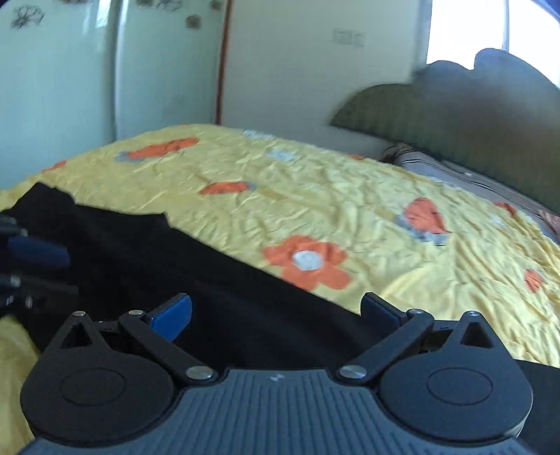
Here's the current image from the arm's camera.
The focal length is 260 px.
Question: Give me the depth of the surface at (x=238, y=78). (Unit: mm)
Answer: Somewhere near 1420 mm.

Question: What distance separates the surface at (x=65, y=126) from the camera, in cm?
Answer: Roughly 68.5 cm.

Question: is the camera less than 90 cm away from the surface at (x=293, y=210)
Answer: Yes.

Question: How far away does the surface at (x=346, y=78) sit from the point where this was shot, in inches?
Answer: 47.8 in from the camera.

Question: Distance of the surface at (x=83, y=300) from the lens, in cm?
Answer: Depth: 18.1 cm.

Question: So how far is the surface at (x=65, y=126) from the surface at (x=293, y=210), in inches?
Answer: About 37.8 in.

